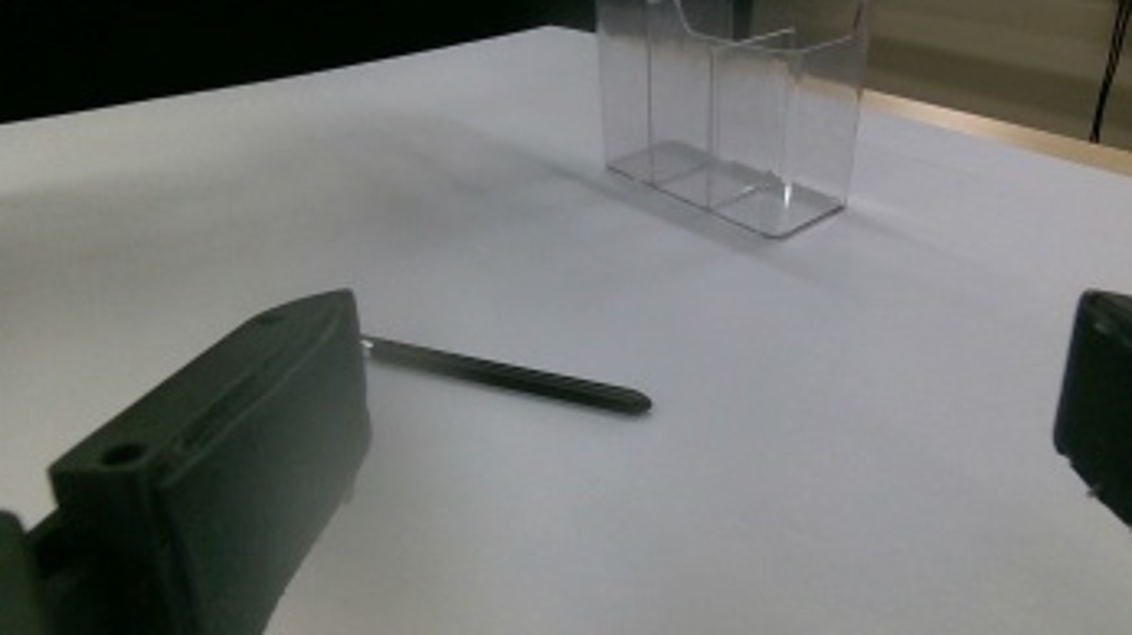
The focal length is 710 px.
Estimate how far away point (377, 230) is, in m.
0.345
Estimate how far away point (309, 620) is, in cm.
17.0
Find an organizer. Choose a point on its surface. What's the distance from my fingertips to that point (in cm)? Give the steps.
Where the fingertips would meet: pixel (699, 322), depth: about 11.2 cm
Organizer: pixel (734, 50), depth: about 30.0 cm
Ahead = object depth - fingertip depth = 30.0 - 11.2 = 18.8 cm
Right of the fingertips: about 3.0 cm
Down from the fingertips: about -10.1 cm
Straight-line distance = sqrt(ahead^2 + right^2 + down^2) = sqrt(18.8^2 + 3.0^2 + (-10.1)^2) = 21.6 cm
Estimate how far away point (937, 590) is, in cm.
17.1
